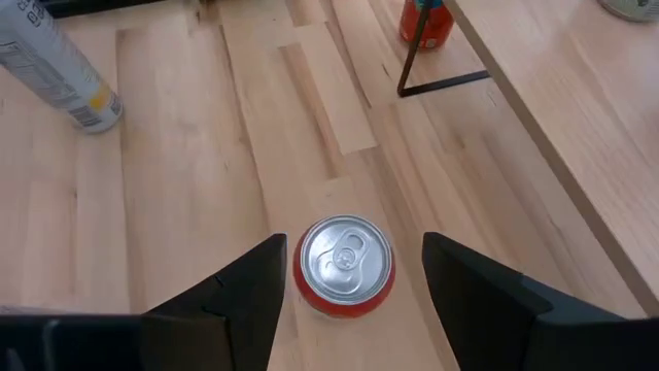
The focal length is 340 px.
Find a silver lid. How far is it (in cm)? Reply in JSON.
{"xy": [346, 248], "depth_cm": 20.0}
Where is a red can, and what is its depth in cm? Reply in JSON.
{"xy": [438, 27], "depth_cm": 40.2}
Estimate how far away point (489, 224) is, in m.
0.34
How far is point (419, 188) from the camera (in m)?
0.35
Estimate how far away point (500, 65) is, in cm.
23.3
